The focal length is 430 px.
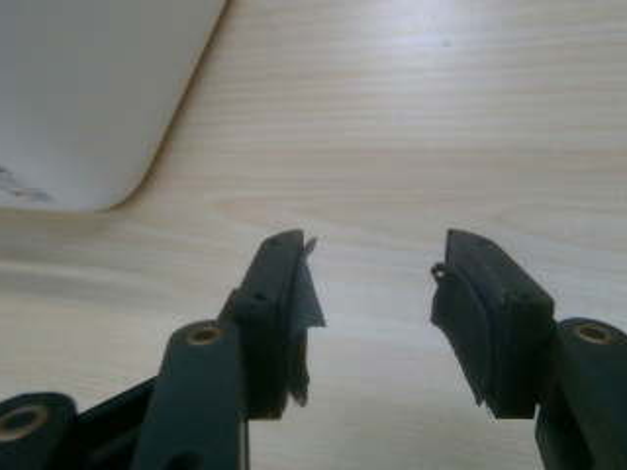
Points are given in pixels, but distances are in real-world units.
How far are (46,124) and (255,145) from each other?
0.333 ft

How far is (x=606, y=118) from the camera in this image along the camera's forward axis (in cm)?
19.7

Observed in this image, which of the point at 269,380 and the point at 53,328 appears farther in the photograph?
the point at 53,328

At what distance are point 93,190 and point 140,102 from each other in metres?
0.053

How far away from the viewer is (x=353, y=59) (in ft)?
0.858

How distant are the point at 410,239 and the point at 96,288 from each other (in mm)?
167

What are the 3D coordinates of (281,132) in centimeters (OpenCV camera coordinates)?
(-1.8, -6.0, 24.9)

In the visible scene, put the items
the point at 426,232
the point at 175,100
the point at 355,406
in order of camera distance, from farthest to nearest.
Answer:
the point at 175,100 > the point at 426,232 > the point at 355,406

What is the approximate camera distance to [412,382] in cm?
16.8

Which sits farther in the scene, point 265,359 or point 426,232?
point 426,232

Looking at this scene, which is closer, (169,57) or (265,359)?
(265,359)

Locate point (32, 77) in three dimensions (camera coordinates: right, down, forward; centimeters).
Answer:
(-11.6, -6.5, 18.1)

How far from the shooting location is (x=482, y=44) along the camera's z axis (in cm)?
23.9

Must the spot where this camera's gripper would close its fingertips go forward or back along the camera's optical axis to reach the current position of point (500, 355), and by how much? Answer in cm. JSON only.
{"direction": "back", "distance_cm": 4.0}

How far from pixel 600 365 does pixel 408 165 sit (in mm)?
166

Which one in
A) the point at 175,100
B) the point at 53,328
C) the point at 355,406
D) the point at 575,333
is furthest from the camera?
the point at 175,100

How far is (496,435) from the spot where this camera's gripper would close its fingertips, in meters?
0.095

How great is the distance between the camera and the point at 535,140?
202mm

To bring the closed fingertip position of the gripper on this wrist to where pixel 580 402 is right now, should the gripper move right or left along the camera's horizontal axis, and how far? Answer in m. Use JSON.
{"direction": "right", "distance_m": 0.022}

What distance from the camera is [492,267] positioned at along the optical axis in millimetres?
79

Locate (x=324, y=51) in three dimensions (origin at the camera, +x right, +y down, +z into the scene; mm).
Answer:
(7, -117, 272)

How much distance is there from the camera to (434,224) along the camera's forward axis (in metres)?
0.196

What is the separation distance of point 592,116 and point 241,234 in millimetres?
184

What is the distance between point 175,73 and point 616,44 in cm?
24.4

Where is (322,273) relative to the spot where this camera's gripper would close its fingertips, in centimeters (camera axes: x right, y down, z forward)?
(-1.1, 1.1, 8.9)

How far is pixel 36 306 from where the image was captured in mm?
239

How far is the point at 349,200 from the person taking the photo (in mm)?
215
